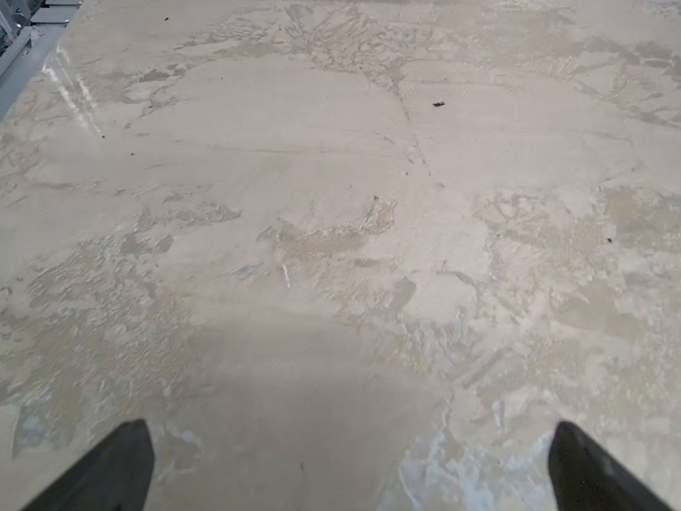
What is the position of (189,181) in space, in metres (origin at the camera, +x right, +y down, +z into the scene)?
(-0.084, -0.039, 0.227)

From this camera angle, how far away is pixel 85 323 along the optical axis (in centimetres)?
18.5

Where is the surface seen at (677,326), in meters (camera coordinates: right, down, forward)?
(0.150, 0.029, 0.185)

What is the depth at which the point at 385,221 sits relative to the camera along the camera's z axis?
0.213 meters

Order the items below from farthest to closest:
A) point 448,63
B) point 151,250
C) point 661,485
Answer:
point 448,63 > point 151,250 > point 661,485

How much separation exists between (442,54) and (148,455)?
29.2cm

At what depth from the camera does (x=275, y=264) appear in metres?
0.200

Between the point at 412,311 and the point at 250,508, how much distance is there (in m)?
0.093

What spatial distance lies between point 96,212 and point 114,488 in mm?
165

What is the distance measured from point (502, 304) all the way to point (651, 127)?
17.1 cm

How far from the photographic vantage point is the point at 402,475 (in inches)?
6.14

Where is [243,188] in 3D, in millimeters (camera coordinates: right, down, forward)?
(-53, -35, 224)

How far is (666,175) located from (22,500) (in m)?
0.331

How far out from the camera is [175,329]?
18.3 cm

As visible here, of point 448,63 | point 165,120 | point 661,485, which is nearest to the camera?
point 661,485

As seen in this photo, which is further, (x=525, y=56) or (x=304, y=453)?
(x=525, y=56)

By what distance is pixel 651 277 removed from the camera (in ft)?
0.648

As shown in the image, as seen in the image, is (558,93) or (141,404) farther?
(558,93)

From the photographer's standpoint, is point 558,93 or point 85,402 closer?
point 85,402

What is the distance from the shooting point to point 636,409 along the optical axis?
0.167 meters

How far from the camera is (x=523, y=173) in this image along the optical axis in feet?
0.759

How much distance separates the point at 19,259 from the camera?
7.90 inches

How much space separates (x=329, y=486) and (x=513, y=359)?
8.7 cm
